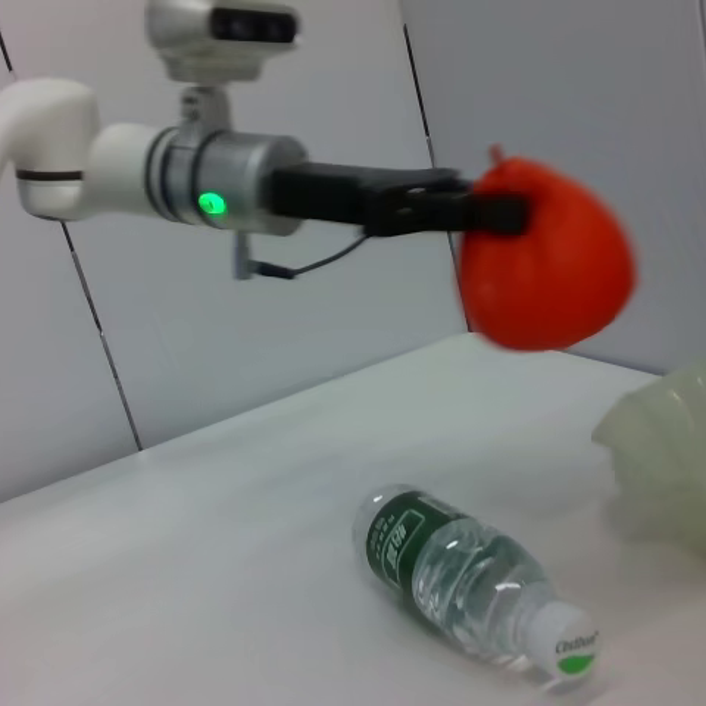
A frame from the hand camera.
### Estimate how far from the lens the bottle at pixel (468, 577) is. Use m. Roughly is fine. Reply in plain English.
The z-distance from the camera to the bottle at pixel (468, 577) is 0.46 meters.

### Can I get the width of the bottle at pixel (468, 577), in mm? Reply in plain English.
The physical width of the bottle at pixel (468, 577) comes out to 61 millimeters.

